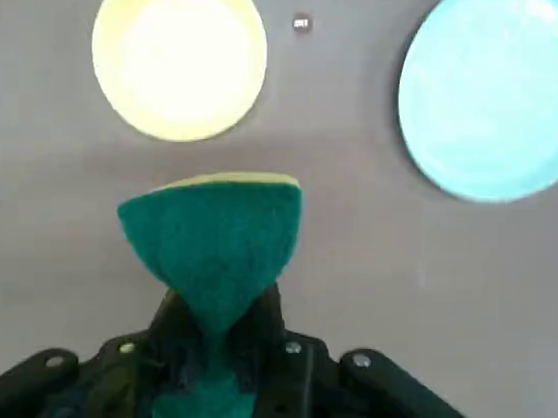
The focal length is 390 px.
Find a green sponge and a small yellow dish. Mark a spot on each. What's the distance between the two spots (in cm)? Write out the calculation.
Green sponge: at (215, 234), depth ≈ 12.7 cm
Small yellow dish: at (179, 35), depth ≈ 30.0 cm
Offset across the image ≈ 13.5 cm
Depth offset = 30.0 − 12.7 = 17.3 cm
Straight-line distance = √(offset across the image² + depth offset²) = √(13.5² + 17.3²) = 21.9 cm
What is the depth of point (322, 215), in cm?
34.9
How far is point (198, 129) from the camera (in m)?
0.300
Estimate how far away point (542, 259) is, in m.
0.370
